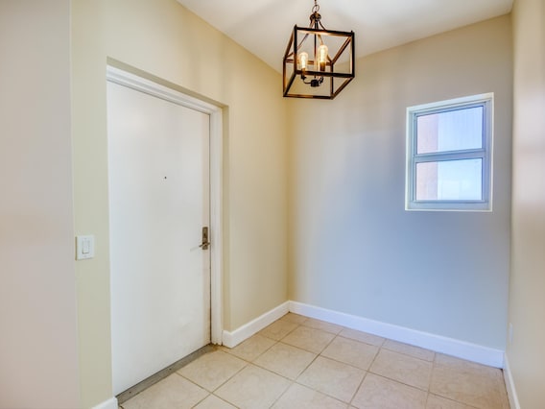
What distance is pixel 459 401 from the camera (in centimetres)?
172

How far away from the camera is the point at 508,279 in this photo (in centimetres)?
200

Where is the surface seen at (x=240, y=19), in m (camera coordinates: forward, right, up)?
(2.12, -0.27, 1.52)

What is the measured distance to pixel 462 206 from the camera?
224 centimetres

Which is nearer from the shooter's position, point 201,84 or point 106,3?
point 106,3

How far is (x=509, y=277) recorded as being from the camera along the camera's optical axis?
78.2 inches

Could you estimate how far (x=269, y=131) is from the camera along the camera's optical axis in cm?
284

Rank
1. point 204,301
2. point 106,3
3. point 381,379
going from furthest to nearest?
point 204,301 → point 381,379 → point 106,3

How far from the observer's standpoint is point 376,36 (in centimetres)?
231

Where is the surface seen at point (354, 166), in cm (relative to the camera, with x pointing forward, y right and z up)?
(268, 86, 40)

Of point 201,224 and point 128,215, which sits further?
point 201,224

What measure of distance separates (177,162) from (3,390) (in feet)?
5.25

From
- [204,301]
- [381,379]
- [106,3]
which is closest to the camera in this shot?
[106,3]

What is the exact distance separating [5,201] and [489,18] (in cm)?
323

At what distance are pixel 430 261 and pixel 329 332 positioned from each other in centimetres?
122

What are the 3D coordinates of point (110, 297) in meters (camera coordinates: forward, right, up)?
(1.65, -1.04, -0.59)

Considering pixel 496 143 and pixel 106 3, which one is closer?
pixel 106 3

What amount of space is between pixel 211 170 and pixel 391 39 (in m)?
2.06

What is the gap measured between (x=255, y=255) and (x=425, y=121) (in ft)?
6.95

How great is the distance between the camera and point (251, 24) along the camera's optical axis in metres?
2.17

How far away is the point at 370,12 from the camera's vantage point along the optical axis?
202 centimetres

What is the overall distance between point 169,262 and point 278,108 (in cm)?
204

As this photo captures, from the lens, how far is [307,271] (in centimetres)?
304
